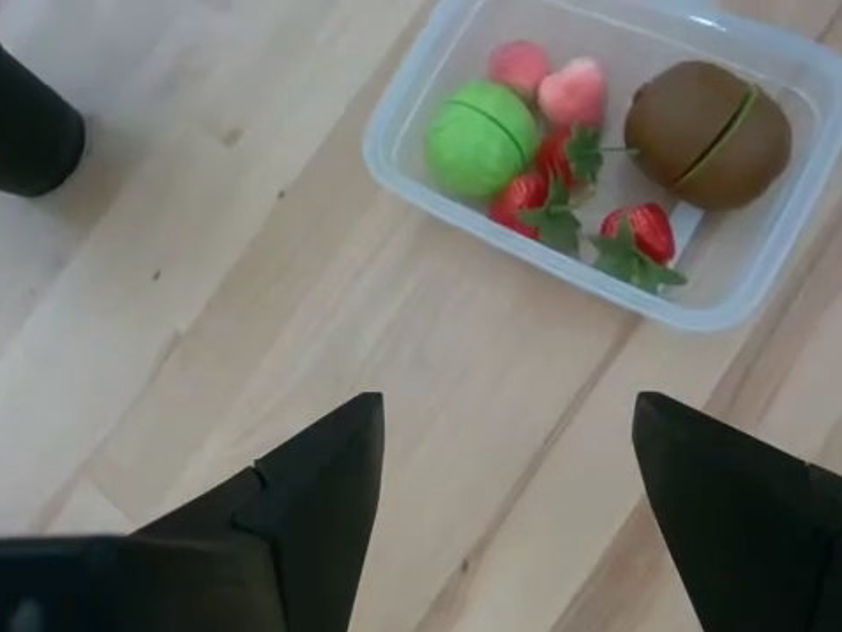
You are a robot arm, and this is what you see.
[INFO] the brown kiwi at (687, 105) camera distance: 22 centimeters
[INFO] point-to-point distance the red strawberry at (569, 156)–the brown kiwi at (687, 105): 5 centimeters
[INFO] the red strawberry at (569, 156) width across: 3 centimeters
